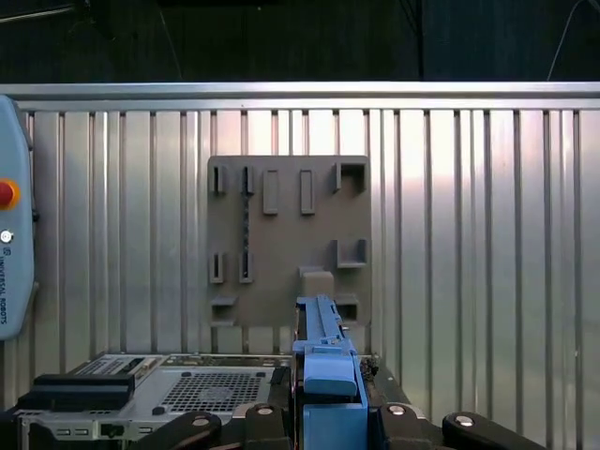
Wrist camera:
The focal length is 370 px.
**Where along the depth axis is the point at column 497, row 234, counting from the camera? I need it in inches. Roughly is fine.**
19 inches

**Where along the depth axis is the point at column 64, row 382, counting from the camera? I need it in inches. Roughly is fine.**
13 inches

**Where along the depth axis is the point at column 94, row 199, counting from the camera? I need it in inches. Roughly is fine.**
19 inches

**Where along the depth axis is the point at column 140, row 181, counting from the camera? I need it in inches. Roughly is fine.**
19 inches

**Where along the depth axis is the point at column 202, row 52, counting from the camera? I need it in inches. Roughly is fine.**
52 inches

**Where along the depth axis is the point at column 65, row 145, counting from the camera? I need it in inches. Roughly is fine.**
19 inches

